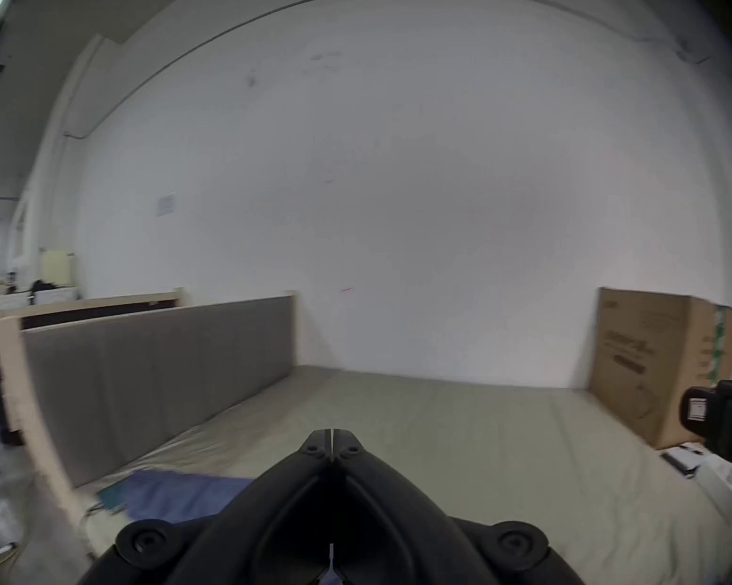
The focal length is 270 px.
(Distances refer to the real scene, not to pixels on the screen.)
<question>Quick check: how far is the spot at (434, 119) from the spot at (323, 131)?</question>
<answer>approx. 56.7 centimeters</answer>
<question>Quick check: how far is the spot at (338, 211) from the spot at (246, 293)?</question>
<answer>approx. 67.1 centimeters</answer>
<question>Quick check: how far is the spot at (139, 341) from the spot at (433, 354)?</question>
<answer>approx. 111.8 centimeters</answer>
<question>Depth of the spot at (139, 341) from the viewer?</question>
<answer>approx. 46.5 centimeters</answer>
